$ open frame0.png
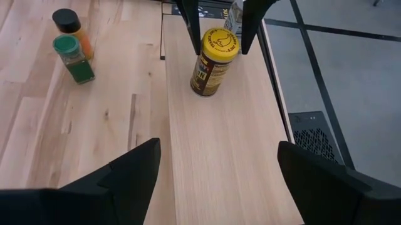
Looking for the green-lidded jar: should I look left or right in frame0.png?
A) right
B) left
B) left
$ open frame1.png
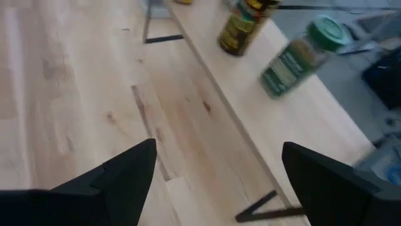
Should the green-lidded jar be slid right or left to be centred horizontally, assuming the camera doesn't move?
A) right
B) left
B) left
